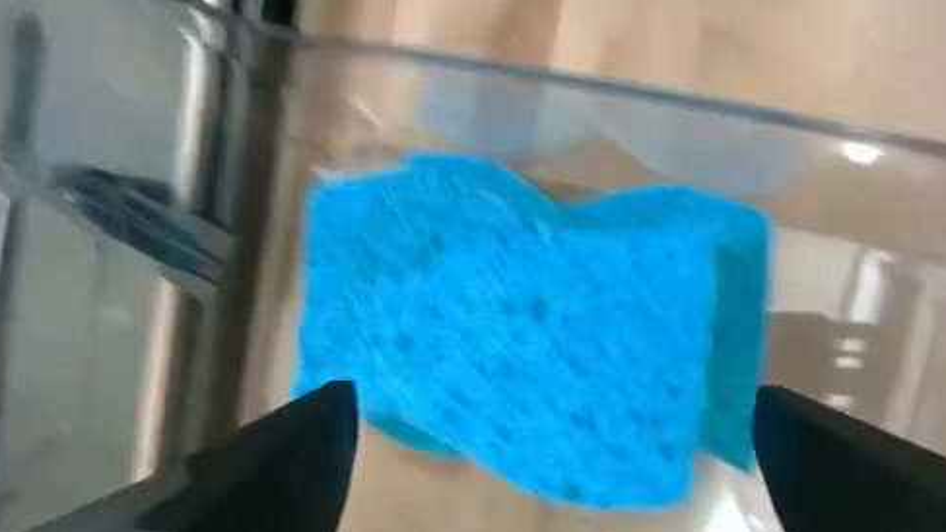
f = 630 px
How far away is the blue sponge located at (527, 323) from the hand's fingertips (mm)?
49 mm
